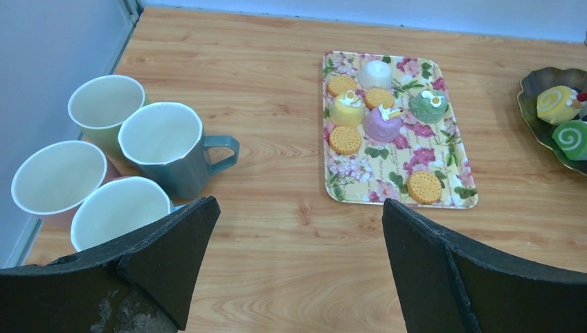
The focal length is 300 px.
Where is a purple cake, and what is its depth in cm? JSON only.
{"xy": [382, 121], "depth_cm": 43.9}
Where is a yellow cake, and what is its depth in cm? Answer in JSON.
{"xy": [347, 109], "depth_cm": 45.0}
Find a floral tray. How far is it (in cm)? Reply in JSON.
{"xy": [367, 175], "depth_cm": 42.8}
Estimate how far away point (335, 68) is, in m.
0.53
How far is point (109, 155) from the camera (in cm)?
36.1
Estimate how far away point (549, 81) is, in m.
0.52
